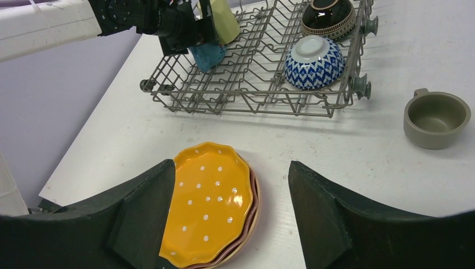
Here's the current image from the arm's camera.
(1) To bring the grey mug within the gripper's grasp, should the gripper travel toward the camera image's left side?
Solution: No
(2) If this photo were flipped left-to-right, on which side would the grey mug appear, right or left?
Solution: Left
